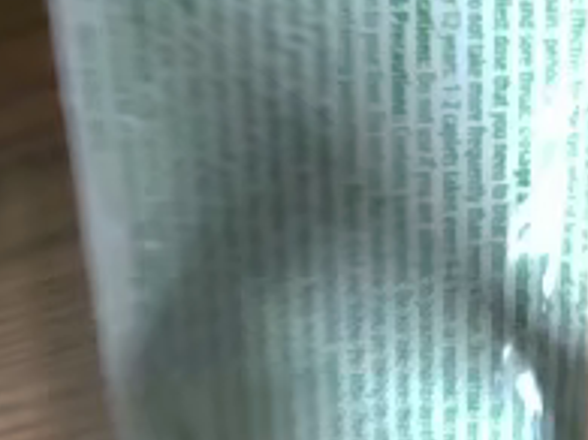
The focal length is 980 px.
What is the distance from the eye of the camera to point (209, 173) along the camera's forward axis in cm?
8.5

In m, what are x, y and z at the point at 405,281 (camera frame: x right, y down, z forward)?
(0.010, 0.005, 0.088)

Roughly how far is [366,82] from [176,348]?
3.1 cm

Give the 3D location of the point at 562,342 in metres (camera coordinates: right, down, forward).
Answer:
(0.025, 0.011, 0.091)

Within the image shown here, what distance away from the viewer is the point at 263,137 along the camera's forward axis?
83 mm

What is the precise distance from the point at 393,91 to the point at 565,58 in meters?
0.015

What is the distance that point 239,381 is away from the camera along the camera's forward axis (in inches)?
3.65

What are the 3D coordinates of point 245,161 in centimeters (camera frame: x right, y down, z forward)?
(-0.4, -0.5, 8.4)

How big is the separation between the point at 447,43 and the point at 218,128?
0.81 inches

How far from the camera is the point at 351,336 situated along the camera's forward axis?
3.56 inches

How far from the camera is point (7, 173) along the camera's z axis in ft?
0.405

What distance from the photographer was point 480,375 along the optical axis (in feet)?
0.302

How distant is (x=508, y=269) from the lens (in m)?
0.088

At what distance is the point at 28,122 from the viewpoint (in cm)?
12.1

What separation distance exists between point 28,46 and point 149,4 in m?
0.043

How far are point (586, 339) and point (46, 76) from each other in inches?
2.73

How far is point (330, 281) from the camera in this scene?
8.8 cm
